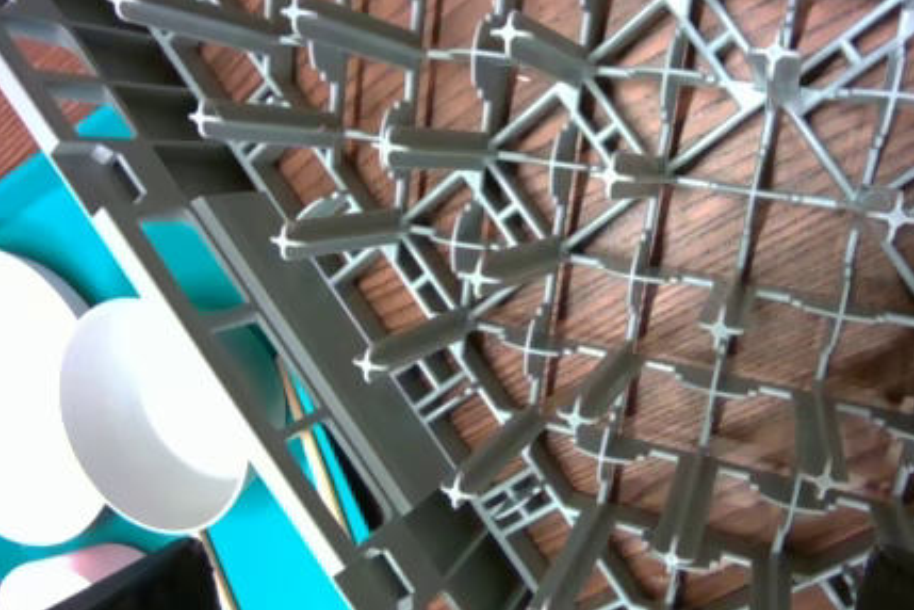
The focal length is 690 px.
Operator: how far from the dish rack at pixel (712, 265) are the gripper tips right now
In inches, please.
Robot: 8.1 inches
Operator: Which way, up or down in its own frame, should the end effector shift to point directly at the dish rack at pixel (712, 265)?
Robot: down
